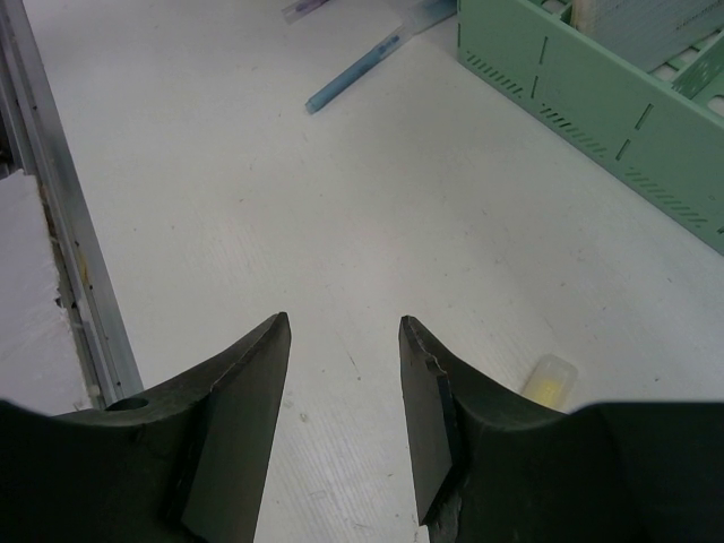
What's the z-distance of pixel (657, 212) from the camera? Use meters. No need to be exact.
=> 0.31 m.
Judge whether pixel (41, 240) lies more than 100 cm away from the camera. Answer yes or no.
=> No.
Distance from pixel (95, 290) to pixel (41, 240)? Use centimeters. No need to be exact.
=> 8 cm.
